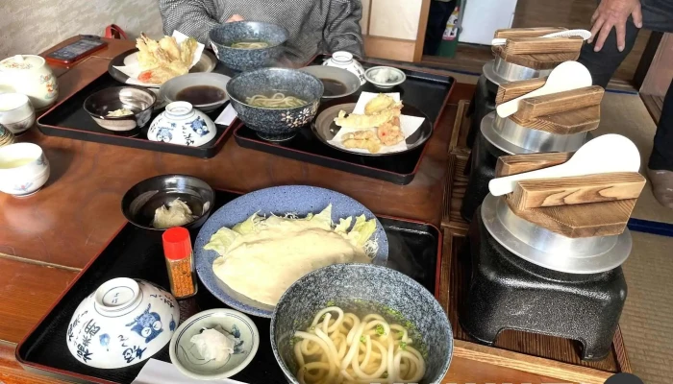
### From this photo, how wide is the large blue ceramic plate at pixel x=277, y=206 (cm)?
24.5 centimetres

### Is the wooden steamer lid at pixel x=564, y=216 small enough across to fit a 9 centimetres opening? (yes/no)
No

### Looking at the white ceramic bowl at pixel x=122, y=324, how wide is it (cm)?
13.5 centimetres

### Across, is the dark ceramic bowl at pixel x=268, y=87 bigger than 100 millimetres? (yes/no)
Yes

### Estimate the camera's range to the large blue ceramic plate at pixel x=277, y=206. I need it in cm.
92.0 centimetres

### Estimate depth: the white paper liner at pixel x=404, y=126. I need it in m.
1.120 metres

